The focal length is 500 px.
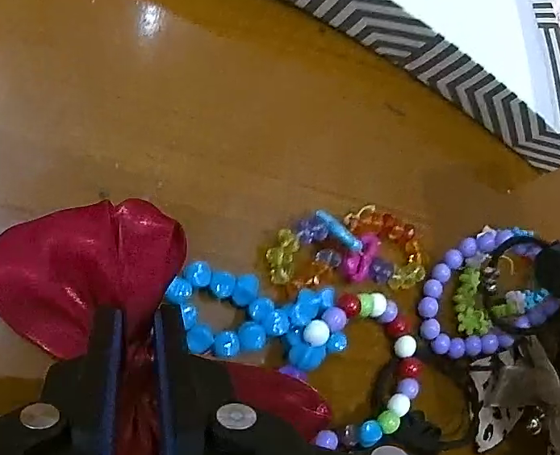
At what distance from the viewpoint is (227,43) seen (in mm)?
212

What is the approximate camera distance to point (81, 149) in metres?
0.17

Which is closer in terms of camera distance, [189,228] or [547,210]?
[189,228]

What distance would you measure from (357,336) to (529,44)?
0.29 m

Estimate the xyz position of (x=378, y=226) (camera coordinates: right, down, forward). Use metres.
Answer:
(0.044, 0.000, 0.218)

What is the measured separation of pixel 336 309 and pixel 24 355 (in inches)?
4.36

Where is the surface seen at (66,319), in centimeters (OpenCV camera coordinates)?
(-5.5, 2.5, 11.9)

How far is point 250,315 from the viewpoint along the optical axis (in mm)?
175

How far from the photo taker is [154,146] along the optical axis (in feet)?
0.59

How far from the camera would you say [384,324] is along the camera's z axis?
209mm

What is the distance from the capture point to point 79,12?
0.594 ft

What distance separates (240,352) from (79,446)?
0.338 feet

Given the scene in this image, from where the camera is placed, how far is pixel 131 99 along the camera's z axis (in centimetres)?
18.2

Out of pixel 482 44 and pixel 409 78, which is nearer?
pixel 409 78

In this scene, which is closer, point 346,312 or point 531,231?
point 346,312

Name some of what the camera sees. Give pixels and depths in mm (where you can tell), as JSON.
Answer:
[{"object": "shiny red ribbon bow", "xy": [86, 268], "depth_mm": 117}, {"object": "blue bead bracelet", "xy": [221, 303]}, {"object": "leopard-print bow", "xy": [536, 408], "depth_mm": 241}]

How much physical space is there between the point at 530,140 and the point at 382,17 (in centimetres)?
13.4

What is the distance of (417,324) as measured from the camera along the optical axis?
22.1 cm
